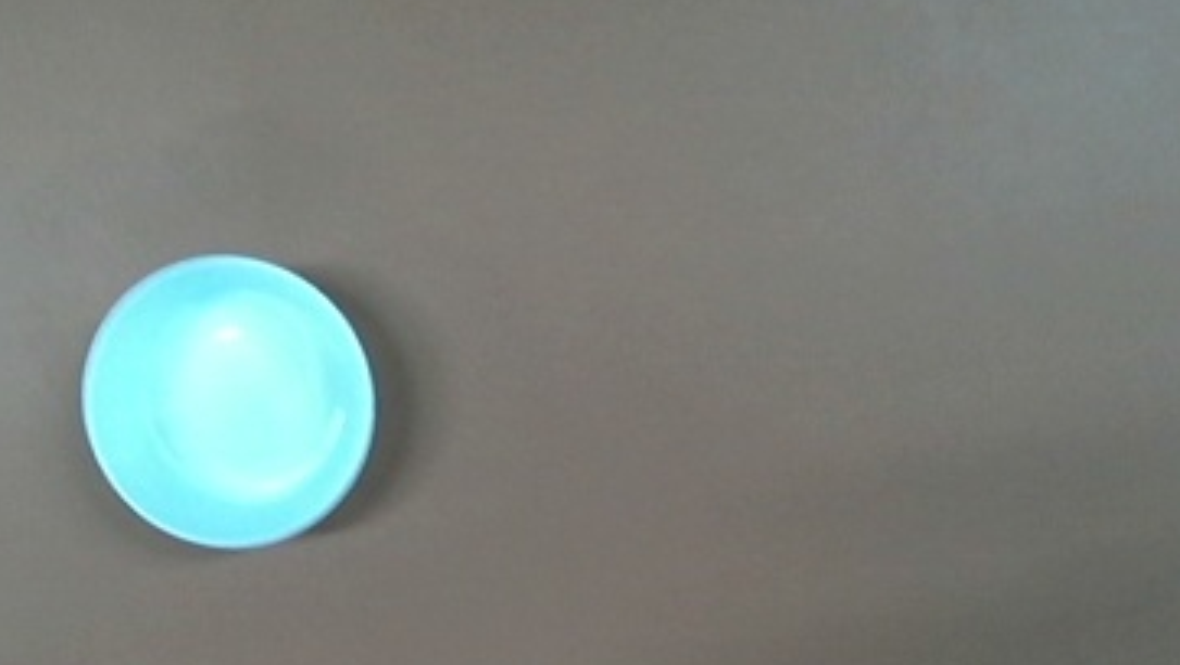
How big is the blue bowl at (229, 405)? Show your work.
Real size ≈ 12.5 cm
Edge pixels: (123, 296), (333, 506)
Apparent size = sqrt((333 - 123)^2 + (506 - 296)^2) = 297 px
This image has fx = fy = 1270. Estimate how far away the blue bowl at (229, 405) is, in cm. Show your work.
Depth = focal length * real size / apparent size = 1270 * 12.5 / 297 = 53.5 cm
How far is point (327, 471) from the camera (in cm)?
54.9
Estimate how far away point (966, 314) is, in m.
0.540
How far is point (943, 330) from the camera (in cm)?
54.2
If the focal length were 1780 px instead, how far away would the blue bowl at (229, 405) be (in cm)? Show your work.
Depth = focal length * real size / apparent size = 1780 * 12.5 / 297 = 74.9 cm
